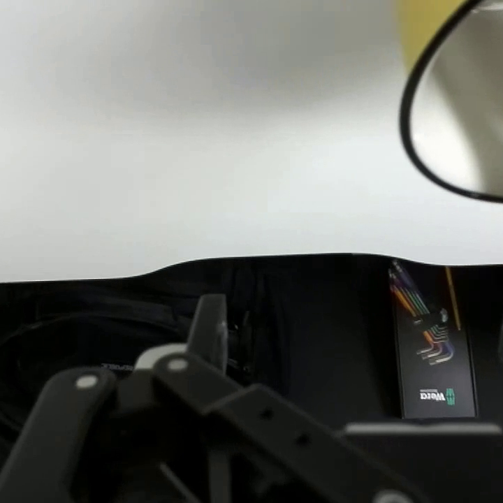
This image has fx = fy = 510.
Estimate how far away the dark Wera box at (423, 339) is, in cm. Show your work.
Real span ≈ 9.2 cm
Endpoints: (396, 342), (466, 335)
Span in pixels = √((466 - 396)² + (342 - 335)²) = 70 px
Distance = focal length · real span / span in pixels = 510 · 9.2 / 70 = 67.0 cm
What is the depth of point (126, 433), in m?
0.11
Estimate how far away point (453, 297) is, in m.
0.68
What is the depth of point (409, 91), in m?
0.12
